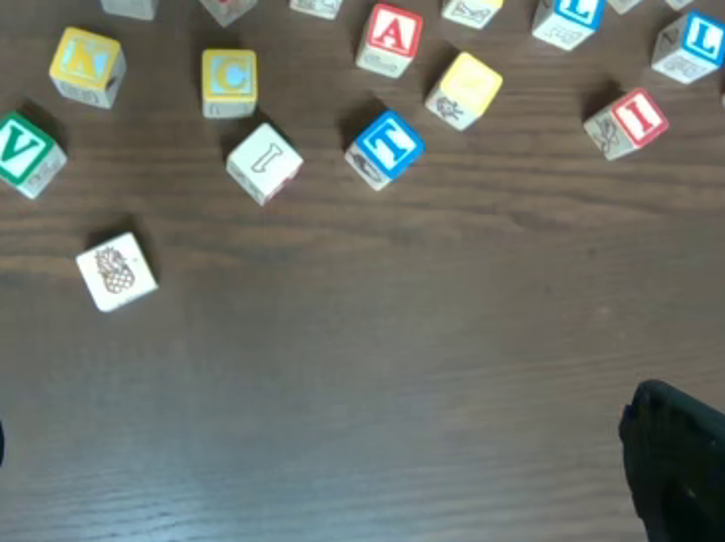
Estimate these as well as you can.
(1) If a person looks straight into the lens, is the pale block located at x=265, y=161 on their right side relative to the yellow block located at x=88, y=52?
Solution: no
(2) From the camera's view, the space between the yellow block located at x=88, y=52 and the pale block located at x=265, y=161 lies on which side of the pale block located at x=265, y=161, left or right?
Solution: left
